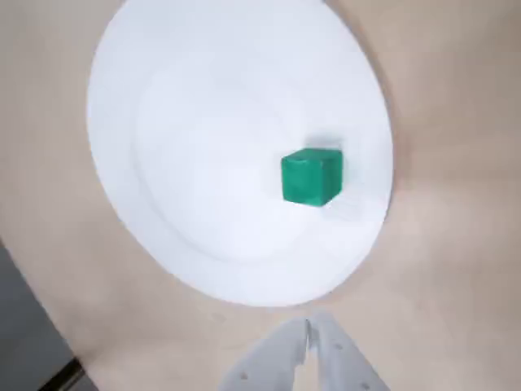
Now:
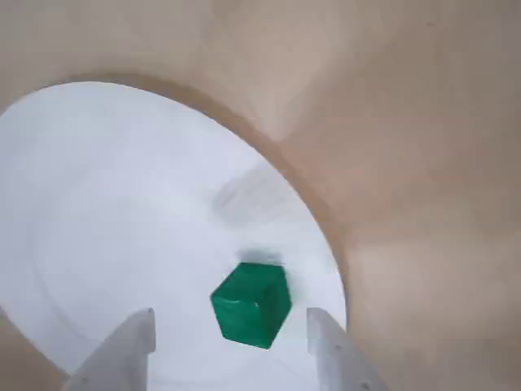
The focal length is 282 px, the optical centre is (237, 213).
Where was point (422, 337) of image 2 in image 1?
[412, 250]
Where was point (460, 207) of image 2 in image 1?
[466, 124]
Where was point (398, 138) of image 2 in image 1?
[424, 53]
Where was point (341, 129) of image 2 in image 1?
[377, 39]
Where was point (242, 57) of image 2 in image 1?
out of view
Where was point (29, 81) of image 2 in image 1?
out of view
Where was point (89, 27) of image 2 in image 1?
out of view
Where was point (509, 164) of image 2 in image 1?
out of view
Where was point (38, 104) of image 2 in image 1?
out of view
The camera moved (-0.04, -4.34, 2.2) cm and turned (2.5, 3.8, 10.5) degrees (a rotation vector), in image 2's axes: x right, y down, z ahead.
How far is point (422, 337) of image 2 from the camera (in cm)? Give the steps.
Same point in image 1: (412, 250)
Lens distortion: small
Corrected for the turn = (412, 250) rotated by (-2.5, -3.8, -10.5) degrees = (393, 231)
Disparity in y = 231 - 337 = -106 px
Pixels from centre = 231 - 213 = 18 px
Depth = (focal length × move down - pixels from centre × move ahead) / disparity = (282 × (-4.34) - 18 × 2.2) / (-106) = (-1223.88 - 39.6) / (-106) = -1263.48 / (-106) = 11.9 cm
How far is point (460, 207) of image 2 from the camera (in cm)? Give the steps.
Same point in image 1: (466, 124)
Lens distortion: small
Corrected for the turn = (466, 124) rotated by (-2.5, -3.8, -10.5) degrees = (416, 105)
Disparity in y = 105 - 207 = -102 px
Pixels from centre = 105 - 213 = -108 px
Depth = (focal length × move down - pixels from centre × move ahead) / disparity = (282 × (-4.34) - (-108) × 2.2) / (-102) = (-1223.88 - (-237.6)) / (-102) = -986.28 / (-102) = 9.7 cm
